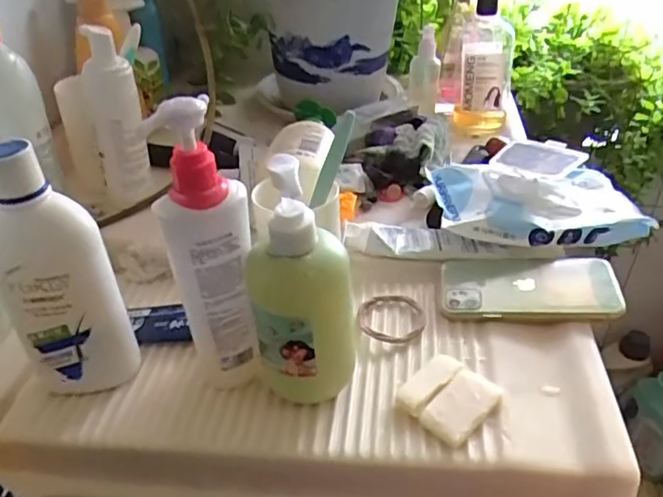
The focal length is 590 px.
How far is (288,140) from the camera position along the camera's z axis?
23.87 inches

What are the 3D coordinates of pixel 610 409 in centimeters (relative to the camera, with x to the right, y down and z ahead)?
(20.1, 11.5, 41.9)

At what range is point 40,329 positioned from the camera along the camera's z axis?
419mm

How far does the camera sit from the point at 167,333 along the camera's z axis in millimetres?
495

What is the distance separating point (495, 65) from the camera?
2.437 ft

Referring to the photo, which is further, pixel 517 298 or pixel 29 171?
pixel 517 298

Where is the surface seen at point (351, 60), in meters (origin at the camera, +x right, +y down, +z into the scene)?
(0.027, -0.251, 0.777)

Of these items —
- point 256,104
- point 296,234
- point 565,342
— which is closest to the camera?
point 296,234

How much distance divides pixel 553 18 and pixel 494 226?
33.86 inches

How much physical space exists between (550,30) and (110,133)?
0.971 meters

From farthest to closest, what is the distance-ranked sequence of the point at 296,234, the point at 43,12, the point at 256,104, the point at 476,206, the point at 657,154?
the point at 657,154, the point at 256,104, the point at 43,12, the point at 476,206, the point at 296,234

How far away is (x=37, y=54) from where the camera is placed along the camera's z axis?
699 mm

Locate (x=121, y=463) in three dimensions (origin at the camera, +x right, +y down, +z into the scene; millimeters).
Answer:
(-149, 152, 426)

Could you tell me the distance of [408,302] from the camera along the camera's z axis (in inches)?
20.70

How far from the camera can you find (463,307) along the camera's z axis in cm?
50.3

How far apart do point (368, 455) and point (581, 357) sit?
0.188m

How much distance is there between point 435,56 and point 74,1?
440mm

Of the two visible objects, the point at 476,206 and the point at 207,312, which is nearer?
the point at 207,312

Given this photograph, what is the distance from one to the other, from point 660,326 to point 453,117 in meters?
1.019

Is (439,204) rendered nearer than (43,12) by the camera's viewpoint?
Yes

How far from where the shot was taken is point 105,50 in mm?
555

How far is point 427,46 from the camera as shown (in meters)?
0.758

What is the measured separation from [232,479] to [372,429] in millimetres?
105
